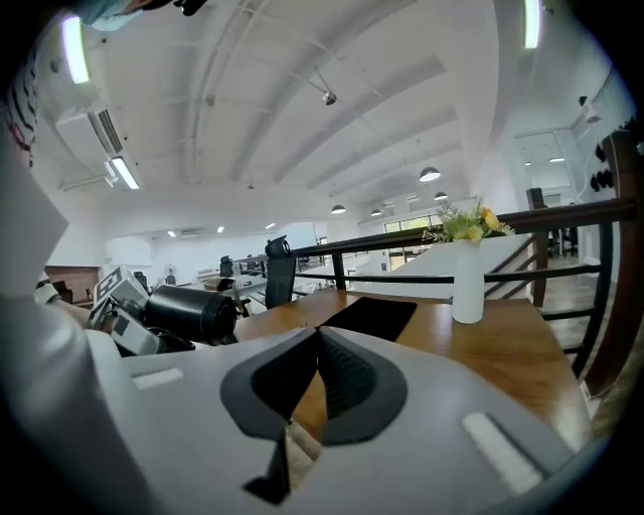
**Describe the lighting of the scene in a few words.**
Bright indoor lighting

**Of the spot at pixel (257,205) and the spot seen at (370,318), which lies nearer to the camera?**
spot seen at (370,318)

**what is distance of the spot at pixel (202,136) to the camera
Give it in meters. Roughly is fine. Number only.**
2.3

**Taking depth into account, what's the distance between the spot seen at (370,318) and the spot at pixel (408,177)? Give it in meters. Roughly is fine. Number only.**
6.0

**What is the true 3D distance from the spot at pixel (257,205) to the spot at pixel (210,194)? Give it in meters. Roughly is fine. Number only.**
1.5

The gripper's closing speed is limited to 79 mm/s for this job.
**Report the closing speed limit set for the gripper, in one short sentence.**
The gripper's closing speed is limited to 79 mm/s.

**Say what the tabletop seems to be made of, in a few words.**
Brown wood or wood laminate

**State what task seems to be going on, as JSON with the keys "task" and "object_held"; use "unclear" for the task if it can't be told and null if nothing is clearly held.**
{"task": "unclear", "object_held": null}

